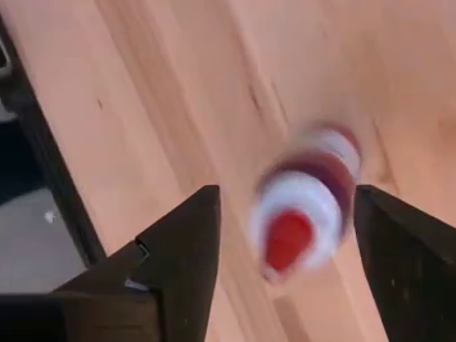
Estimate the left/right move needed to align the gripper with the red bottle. 0.3 centimeters to the right.
